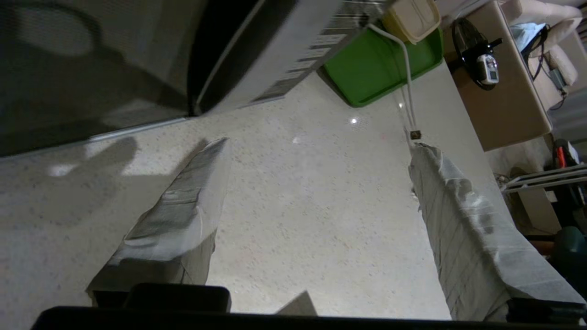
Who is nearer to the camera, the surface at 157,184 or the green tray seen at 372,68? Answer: Of the green tray seen at 372,68 and the surface at 157,184, the one nearer the lens is the surface at 157,184.
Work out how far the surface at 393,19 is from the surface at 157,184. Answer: Going straight from the surface at 393,19 to the surface at 157,184 covers 490 mm.
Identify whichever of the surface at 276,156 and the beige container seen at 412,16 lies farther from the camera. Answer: Of the surface at 276,156 and the beige container seen at 412,16, the one sitting further away is the beige container seen at 412,16.
